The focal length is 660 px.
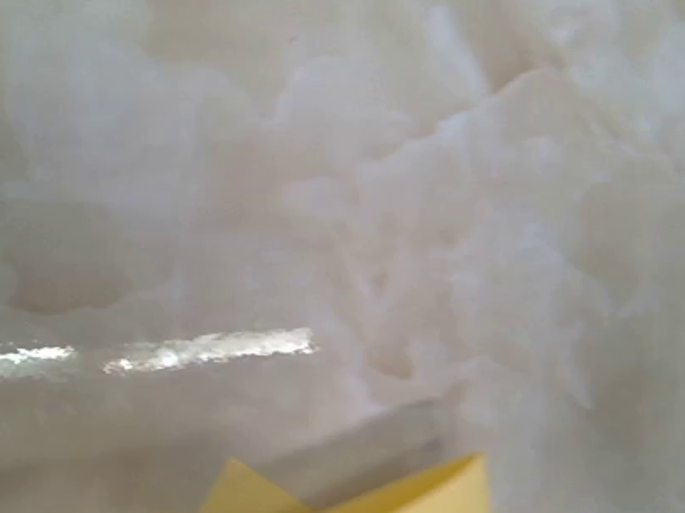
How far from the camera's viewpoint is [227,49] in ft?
0.410

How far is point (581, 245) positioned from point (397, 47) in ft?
0.260

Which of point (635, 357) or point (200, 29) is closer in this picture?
point (200, 29)

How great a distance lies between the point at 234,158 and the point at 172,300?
0.097 feet

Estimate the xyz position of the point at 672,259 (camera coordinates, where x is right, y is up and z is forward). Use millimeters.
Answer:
(103, -1, 221)

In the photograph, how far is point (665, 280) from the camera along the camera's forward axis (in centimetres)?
21.8

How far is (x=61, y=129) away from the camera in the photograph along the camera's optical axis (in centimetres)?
10.4

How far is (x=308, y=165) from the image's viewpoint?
0.135 metres

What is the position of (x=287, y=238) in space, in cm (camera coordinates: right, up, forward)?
(-1.1, 0.3, 13.1)

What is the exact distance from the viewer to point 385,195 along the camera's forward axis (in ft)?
0.483

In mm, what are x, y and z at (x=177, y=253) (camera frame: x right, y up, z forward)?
(-29, 0, 116)

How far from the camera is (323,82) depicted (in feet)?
0.455

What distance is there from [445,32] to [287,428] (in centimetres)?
9.8

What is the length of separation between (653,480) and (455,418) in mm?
92

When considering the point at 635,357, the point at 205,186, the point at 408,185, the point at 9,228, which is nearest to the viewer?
the point at 9,228

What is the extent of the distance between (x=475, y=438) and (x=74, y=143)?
113 millimetres

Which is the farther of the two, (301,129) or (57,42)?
(301,129)

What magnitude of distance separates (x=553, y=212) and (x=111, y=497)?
0.438 feet

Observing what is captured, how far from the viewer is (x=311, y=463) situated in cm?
13.1

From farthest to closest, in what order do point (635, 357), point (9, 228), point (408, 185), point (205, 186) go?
point (635, 357) > point (408, 185) > point (205, 186) > point (9, 228)

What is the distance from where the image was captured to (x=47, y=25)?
0.342ft

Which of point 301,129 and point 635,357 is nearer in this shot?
point 301,129

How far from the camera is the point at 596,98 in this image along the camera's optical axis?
0.199 m
